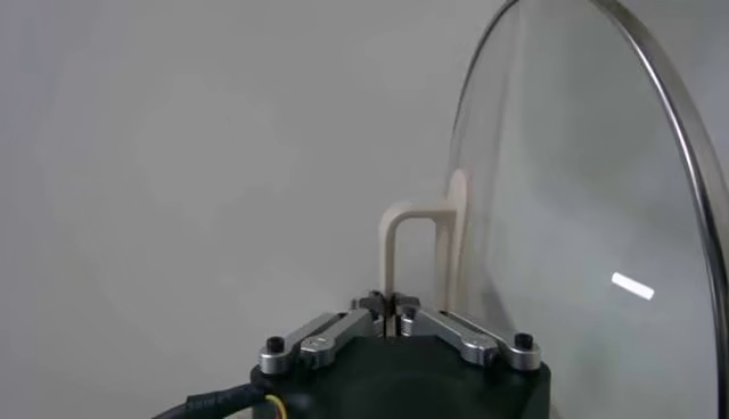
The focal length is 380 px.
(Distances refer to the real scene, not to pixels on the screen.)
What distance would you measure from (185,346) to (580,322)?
689 millimetres

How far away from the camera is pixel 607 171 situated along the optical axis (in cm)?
28.9

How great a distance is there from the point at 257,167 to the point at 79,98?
0.952ft

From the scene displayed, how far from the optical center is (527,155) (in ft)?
1.461

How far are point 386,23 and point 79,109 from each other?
0.491m

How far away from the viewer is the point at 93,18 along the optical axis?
0.538 metres

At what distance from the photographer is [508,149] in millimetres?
512

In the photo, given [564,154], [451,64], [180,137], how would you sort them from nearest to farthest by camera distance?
[564,154] → [451,64] → [180,137]

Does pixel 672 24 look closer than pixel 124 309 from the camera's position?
Yes

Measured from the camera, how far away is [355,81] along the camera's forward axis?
21.85 inches

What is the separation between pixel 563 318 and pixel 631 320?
0.330 feet

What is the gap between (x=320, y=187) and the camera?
0.609 metres

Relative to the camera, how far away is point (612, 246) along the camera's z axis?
281mm

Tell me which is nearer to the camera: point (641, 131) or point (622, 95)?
point (641, 131)

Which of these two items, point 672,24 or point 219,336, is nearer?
point 672,24

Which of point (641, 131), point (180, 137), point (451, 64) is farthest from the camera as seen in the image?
point (180, 137)

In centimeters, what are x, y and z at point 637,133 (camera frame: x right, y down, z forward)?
(18.5, -5.5, 25.5)

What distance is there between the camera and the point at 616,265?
0.900 feet

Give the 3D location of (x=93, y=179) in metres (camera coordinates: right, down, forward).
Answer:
(-0.453, -0.056, 0.612)

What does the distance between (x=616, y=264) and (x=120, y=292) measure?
2.511 feet

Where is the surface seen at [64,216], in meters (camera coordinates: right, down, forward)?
(-0.519, 0.006, 0.632)

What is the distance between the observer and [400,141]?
22.86 inches

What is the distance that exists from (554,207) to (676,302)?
16.8cm
